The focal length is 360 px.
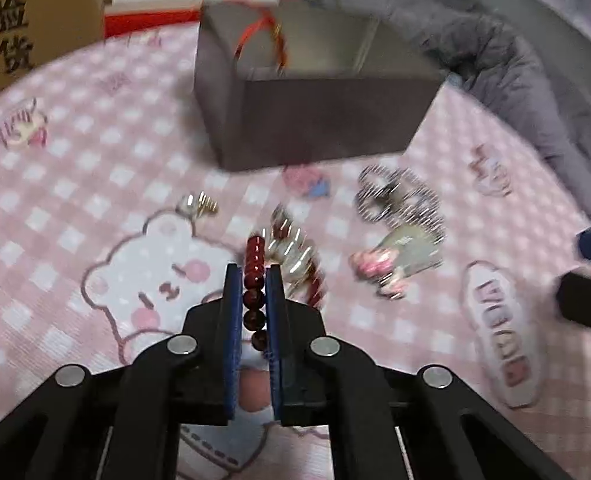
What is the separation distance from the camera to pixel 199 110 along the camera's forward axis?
226 mm

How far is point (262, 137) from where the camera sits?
0.187 metres

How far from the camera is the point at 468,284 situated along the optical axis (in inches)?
7.97

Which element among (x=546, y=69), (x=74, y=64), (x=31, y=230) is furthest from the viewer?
(x=546, y=69)

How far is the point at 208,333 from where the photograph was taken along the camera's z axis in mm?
89

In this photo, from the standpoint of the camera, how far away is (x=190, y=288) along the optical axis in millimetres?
160

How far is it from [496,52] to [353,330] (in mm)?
1100

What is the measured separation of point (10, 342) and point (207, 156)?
5.90 inches

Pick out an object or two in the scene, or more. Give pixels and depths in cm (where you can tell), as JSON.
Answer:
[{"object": "small pearl earring", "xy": [200, 204], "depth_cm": 18.6}, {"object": "dark red bead bracelet", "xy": [254, 269]}]

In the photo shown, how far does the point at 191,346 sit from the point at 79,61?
10.36 inches

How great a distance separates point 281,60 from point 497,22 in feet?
3.330

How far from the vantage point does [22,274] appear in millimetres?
135

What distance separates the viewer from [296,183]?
21.2cm

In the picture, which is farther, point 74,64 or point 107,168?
point 74,64

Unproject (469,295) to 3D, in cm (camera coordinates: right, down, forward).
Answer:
(10.4, 3.6, 19.8)

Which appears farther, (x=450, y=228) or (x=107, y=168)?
(x=450, y=228)

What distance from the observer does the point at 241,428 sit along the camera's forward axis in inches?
5.19

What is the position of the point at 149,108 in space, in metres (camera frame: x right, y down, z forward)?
(-0.096, -0.086, 0.216)
